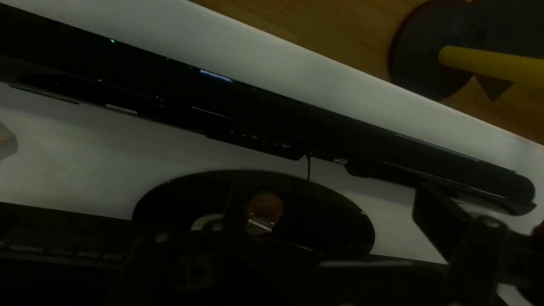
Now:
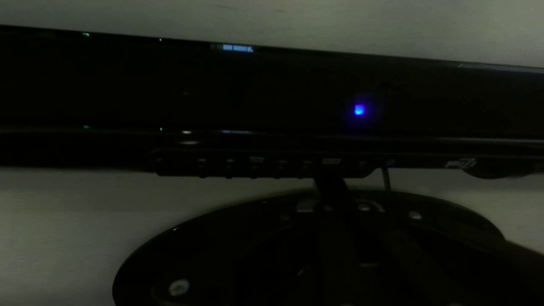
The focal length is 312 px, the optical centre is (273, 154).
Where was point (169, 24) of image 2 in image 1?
[222, 67]
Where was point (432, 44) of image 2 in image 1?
[345, 107]
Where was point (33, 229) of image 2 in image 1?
[103, 158]
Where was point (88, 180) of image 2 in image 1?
[148, 136]
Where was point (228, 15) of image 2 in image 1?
[251, 70]
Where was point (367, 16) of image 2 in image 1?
[316, 86]
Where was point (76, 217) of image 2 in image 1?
[131, 157]
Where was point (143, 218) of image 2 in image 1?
[170, 167]
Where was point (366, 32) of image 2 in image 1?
[315, 93]
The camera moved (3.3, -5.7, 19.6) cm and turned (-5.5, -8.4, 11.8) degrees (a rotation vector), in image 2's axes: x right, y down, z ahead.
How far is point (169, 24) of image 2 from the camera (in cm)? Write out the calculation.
Same point in image 1: (222, 67)
Lens distortion: small
Without the rotation = (222, 67) rotated by (5.5, 8.4, -11.8) degrees = (247, 44)
Parallax in x = 247 - 169 = 78 px
Pixels from centre = 247 - 273 = -26 px
Depth = (focal length * move right - pixels from centre * move ahead) / parallax = (312 * 3.3 - (-26) * 19.6) / 78 = (1029.6 - (-509.6)) / 78 = 1539.2 / 78 = 19.7 cm
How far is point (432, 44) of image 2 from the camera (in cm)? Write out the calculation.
Same point in image 1: (345, 107)
Lens distortion: small
Without the rotation = (345, 107) rotated by (5.5, 8.4, -11.8) degrees = (382, 53)
Parallax in x = 382 - 432 = -50 px
Pixels from centre = 382 - 273 = 109 px
Depth = (focal length * move right - pixels from centre * move ahead) / parallax = (312 * 3.3 - 109 * 19.6) / (-50) = (1029.6 - 2136.4) / (-50) = -1106.8 / (-50) = 22.1 cm
